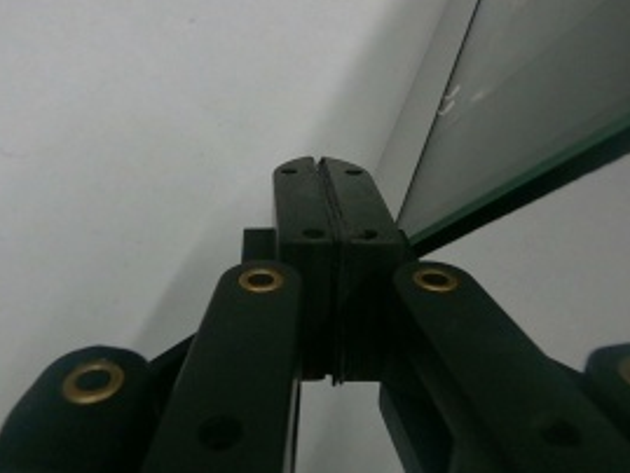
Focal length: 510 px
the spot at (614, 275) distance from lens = 6.0 inches.
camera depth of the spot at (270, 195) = 5.6 inches.
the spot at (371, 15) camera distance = 7.1 inches.
